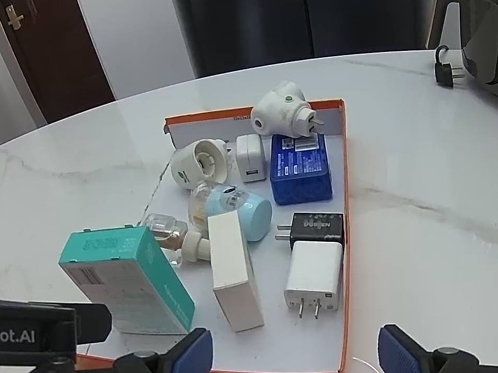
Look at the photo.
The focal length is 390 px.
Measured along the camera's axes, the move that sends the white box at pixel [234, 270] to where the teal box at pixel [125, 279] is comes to 0.075 m to the left, 0.006 m down and 0.019 m back.
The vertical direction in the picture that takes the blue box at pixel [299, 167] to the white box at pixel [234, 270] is down.
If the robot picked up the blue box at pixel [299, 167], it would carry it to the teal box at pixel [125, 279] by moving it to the left in the frame.
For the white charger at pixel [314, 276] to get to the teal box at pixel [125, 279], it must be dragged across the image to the left.
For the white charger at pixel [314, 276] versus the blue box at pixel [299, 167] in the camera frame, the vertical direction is down.
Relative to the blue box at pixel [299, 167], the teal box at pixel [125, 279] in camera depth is closer.
